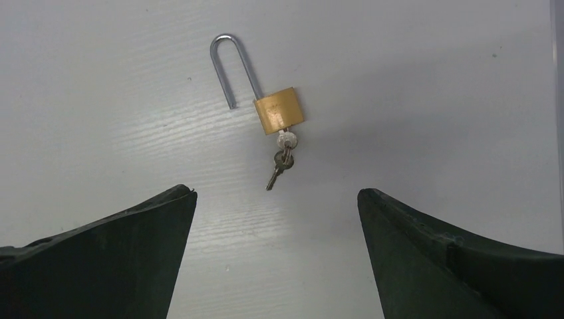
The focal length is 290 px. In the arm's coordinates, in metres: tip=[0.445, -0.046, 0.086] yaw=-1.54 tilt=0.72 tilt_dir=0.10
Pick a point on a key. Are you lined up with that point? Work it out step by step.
Key: at (282, 162)
Spot straight below the gripper: (282, 166)
Gap right in the image ≈ 0.000 m
Gap up in the image ≈ 0.003 m
Image right, in the arm's axes = (cos(yaw), sin(yaw)) = (cos(-1.54), sin(-1.54)) = (0.031, -1.000)
Image up, in the arm's axes = (-sin(yaw), cos(yaw)) = (1.000, 0.031)
Move = gap right × image right + gap up × image up = 0.000 × (0.031, -1.000) + 0.003 × (1.000, 0.031) = (0.003, 0.000) m
Target = tip + move = (0.445, -0.046) + (0.003, 0.000) = (0.448, -0.046) m
Length of the move = √(0.003² + 0.000²) = 0.003 m
Lined up (within 0.02 m)? 0.003 < 0.02, so yes
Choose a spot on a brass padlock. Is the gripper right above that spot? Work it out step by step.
Brass padlock: at (279, 109)
Spot straight below the gripper: (282, 166)
Gap right in the image ≈ -0.003 m
Gap up in the image ≈ 0.044 m
Image right, in the arm's axes = (cos(yaw), sin(yaw)) = (cos(-1.54), sin(-1.54)) = (0.031, -1.000)
Image up, in the arm's axes = (-sin(yaw), cos(yaw)) = (1.000, 0.031)
Move = gap right × image right + gap up × image up = -0.003 × (0.031, -1.000) + 0.044 × (1.000, 0.031) = (0.044, 0.004) m
Target = tip + move = (0.445, -0.046) + (0.044, 0.004) = (0.489, -0.042) m
Length of the move = √(0.044² + 0.004²) = 0.044 m
Lined up (within 0.02 m)? 0.044 ≥ 0.02, so no
